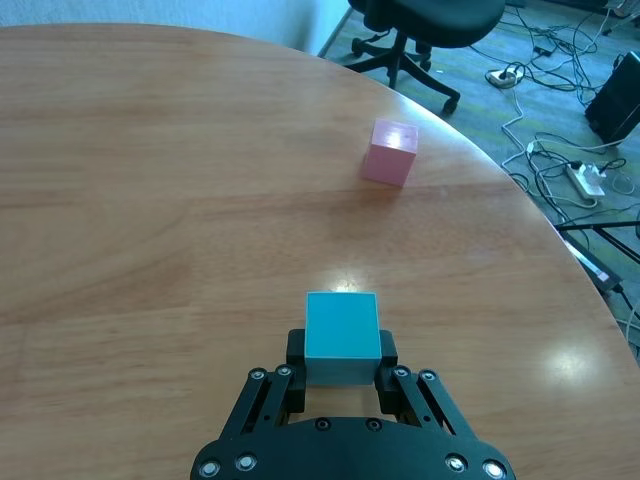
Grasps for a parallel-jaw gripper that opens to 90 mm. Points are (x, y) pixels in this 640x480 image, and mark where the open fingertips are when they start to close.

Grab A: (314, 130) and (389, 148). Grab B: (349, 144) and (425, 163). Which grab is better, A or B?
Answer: B

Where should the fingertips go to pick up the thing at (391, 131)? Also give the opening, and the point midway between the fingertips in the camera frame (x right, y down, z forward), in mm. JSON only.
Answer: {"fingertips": [[350, 153], [422, 170]], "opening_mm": 52, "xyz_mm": [50, -58, 276]}

